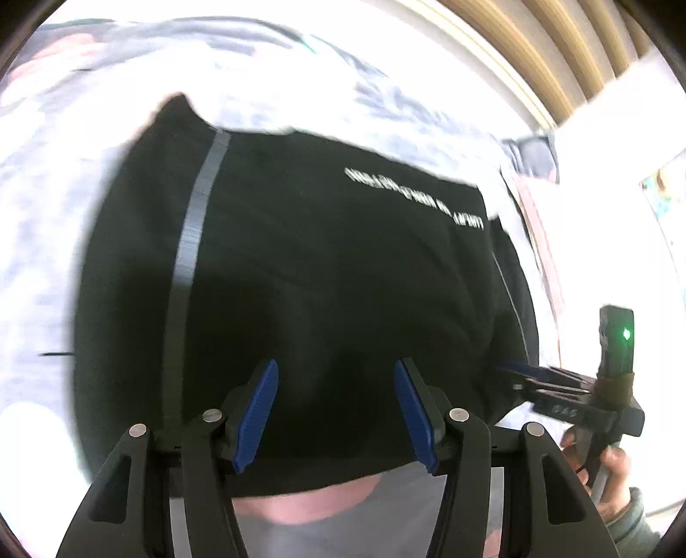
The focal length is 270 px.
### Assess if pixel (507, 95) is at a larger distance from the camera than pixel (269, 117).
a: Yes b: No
a

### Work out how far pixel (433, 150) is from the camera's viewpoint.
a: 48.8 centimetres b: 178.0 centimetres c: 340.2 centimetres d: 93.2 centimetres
a

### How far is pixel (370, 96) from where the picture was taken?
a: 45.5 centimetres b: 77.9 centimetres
a

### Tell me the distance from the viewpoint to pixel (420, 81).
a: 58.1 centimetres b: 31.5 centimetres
a

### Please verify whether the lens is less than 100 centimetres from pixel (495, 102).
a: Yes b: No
a

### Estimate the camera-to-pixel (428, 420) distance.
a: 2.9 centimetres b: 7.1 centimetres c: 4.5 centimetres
b

